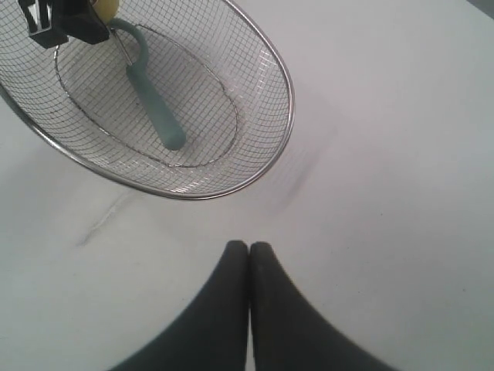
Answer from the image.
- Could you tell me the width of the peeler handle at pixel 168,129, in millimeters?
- 20 millimeters
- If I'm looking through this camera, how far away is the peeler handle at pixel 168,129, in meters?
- 0.379 meters
